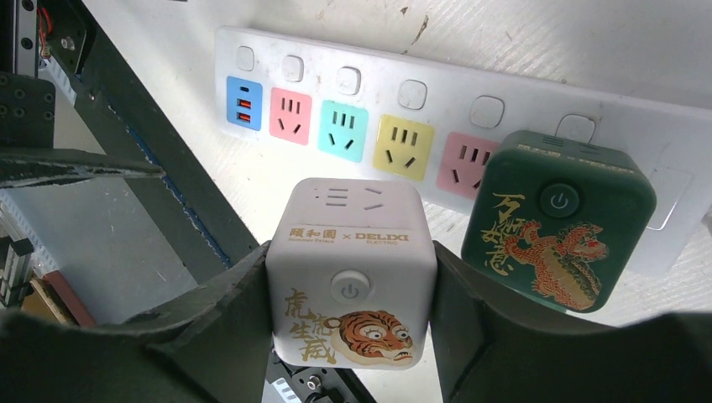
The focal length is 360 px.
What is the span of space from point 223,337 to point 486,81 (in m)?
0.17

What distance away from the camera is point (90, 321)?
23.71 inches

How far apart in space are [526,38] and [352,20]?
107 mm

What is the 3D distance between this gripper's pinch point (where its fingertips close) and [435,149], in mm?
87

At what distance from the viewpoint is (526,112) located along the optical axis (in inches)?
7.02

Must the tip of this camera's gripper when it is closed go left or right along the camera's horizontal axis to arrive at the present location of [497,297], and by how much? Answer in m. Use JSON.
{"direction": "right", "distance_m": 0.035}

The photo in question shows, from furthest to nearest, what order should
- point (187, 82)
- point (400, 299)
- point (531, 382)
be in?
point (187, 82) → point (400, 299) → point (531, 382)

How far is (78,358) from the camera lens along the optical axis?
0.149ft

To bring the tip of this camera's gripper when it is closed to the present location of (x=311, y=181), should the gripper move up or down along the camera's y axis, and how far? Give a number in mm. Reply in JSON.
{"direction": "up", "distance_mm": 28}

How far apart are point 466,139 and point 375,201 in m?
0.08

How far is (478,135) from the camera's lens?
0.19m

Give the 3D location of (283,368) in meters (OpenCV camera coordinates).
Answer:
(-0.079, 0.176, 0.389)

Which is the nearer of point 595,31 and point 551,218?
point 551,218

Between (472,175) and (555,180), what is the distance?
0.238 feet

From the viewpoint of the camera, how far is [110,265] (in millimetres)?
517

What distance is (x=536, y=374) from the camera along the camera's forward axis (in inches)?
2.31

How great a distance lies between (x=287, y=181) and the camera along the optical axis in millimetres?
305

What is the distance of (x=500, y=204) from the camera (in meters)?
0.14

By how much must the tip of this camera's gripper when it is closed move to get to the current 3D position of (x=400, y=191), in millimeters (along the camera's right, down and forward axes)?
(20, -24, 6)

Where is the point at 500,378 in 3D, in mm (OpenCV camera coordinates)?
(29, 35, 73)

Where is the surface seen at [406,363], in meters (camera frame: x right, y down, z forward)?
(0.018, 0.058, 0.130)

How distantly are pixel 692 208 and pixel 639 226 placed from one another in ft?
0.23

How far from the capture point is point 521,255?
0.464 feet

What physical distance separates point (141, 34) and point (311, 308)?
34.4cm

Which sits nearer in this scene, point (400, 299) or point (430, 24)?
point (400, 299)

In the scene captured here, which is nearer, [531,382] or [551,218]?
[531,382]

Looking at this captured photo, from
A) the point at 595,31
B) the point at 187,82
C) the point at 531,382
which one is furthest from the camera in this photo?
the point at 187,82
